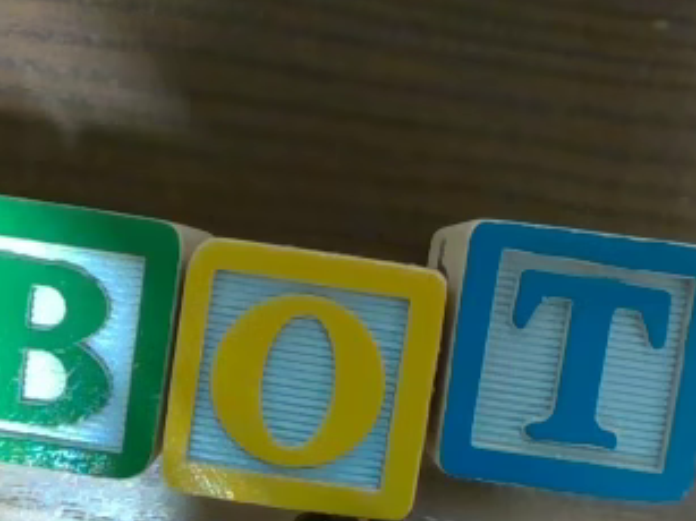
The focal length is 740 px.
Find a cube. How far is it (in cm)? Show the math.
Position in the image: (302, 379)
Edge pixels: (175, 361), (429, 398)
Apparent size = √((429 − 175)² + (398 − 361)²) = 257 px
Real size ≈ 2.9 cm
Depth = focal length × real size / apparent size = 740 × 2.9 / 257 = 8.4 cm
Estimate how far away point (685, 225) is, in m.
0.11
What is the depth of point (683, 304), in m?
0.08
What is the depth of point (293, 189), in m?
0.11
